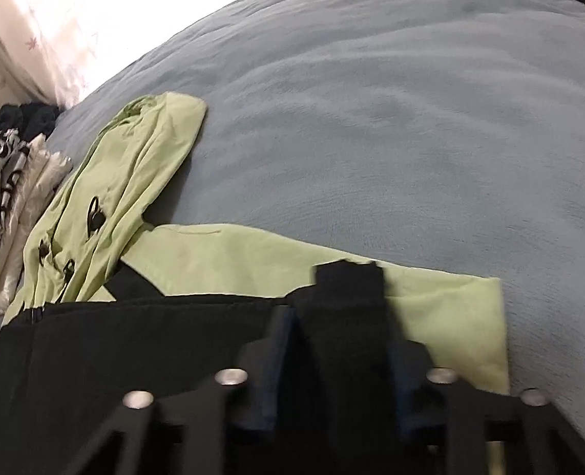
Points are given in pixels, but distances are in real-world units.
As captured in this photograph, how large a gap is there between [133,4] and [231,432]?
141.9cm

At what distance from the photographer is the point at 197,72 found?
1.275 feet

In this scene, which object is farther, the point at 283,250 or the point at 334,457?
the point at 283,250

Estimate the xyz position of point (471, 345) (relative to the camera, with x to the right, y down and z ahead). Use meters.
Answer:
(0.062, 0.039, 0.094)

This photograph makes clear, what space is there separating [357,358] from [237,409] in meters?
0.05

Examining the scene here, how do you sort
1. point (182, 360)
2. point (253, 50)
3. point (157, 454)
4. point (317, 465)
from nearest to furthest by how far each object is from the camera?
point (157, 454) → point (317, 465) → point (182, 360) → point (253, 50)

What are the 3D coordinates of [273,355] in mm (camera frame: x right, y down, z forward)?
(-6, 33, 84)

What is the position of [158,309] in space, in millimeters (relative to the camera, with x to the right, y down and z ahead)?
(-71, 37, 150)

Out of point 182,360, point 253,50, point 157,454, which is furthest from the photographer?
point 253,50

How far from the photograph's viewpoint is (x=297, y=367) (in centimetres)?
10.3

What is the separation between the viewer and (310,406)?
0.310ft

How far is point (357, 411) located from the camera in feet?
0.29

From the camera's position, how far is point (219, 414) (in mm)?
62

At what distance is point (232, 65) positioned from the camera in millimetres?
347

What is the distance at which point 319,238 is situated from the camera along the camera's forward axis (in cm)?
15.7

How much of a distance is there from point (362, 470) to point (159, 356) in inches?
4.23

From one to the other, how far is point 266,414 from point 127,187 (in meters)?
0.24

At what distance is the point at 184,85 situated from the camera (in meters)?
0.38

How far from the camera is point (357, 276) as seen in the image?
12.5cm

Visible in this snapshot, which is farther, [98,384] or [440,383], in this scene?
[98,384]

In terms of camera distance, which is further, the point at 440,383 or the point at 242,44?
the point at 242,44

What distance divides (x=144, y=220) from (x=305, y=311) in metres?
0.17

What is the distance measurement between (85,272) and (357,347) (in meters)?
0.23
